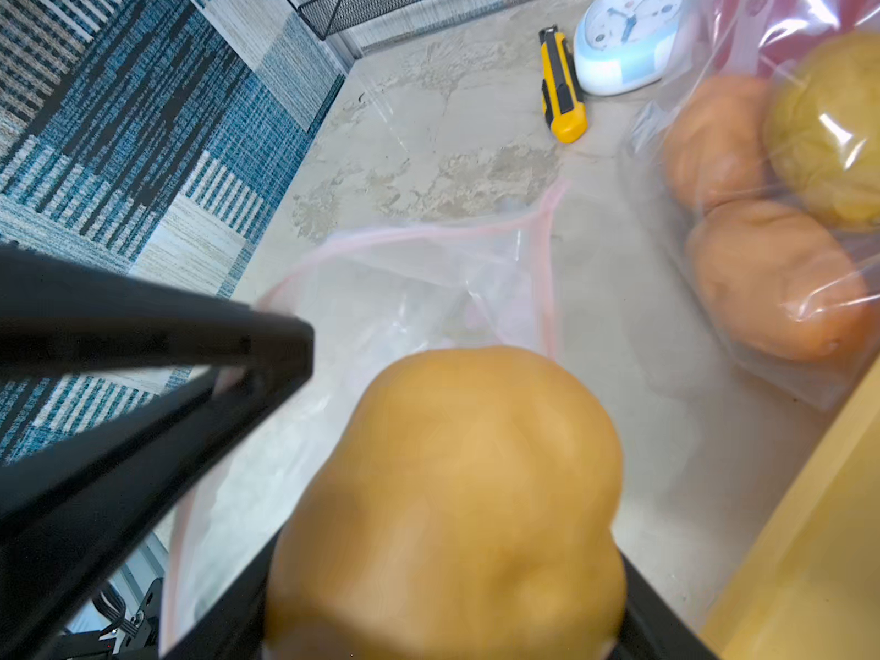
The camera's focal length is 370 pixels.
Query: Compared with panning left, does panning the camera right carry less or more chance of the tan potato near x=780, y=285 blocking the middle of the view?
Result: More.
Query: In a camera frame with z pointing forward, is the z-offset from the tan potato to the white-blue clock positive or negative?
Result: Positive.
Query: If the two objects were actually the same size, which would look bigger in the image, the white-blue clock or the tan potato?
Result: The tan potato.
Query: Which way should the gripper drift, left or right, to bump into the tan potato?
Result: Right.
